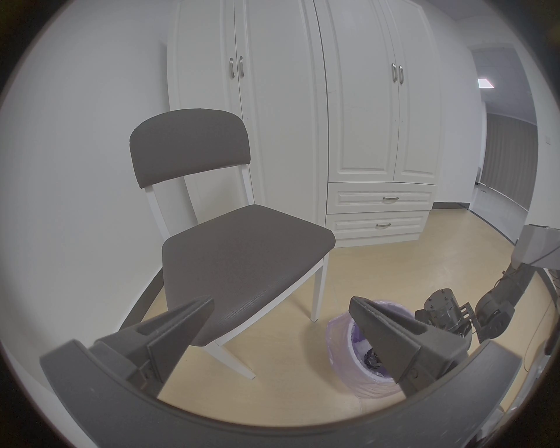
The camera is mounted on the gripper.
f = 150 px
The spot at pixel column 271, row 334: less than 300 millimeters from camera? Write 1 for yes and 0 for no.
0
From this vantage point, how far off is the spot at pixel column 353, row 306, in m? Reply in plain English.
The spot at pixel column 353, row 306 appears at a camera distance of 0.086 meters.
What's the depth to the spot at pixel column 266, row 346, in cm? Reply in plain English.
The range from the camera to the spot at pixel column 266, row 346 is 48.5 centimeters.
